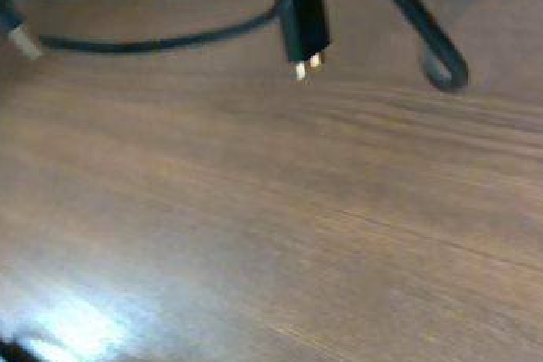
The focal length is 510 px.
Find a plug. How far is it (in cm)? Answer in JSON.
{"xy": [299, 0], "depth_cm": 15.2}
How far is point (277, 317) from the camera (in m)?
0.401
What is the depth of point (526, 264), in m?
0.314
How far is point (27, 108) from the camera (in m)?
0.700
